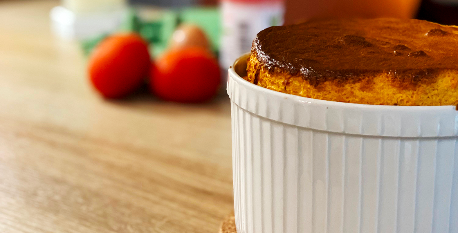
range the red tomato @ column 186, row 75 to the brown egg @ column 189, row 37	7.3 cm
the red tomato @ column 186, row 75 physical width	7.2 cm
